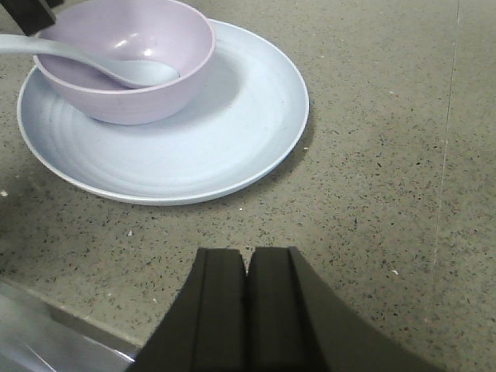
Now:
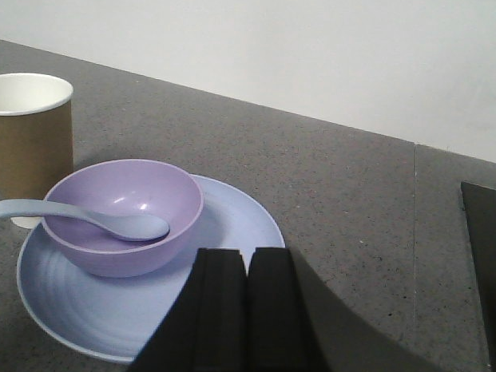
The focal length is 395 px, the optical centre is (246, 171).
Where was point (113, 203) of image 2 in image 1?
[114, 46]
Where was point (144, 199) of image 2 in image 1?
[149, 43]
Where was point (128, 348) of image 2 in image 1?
[144, 191]
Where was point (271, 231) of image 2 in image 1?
[292, 82]
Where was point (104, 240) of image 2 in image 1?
[109, 89]
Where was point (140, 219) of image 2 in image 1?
[146, 66]
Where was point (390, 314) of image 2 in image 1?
[418, 163]
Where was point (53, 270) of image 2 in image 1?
[58, 117]
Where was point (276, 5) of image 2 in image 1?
out of view
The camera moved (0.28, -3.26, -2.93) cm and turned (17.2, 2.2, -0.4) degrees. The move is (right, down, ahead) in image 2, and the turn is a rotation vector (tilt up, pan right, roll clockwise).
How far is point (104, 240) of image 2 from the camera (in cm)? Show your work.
In image 1: (109, 89)
Lens distortion: small
With the camera's turn undone = (109, 89) rotated by (-17.2, -2.2, 0.4) degrees = (94, 208)
Disparity in y = 208 - 240 = -32 px
Pixels from centre = 208 - 171 = 37 px
Depth = (focal length * move down - pixels from centre * move ahead) / disparity = (395 * (-3.26) - 37 * (-2.93)) / (-32) = (-1287.7 - (-108.41)) / (-32) = -1179.29 / (-32) = 36.9 cm
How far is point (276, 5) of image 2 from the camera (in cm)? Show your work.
In image 1: out of view, so can't triangulate
Depth: about 63.2 cm
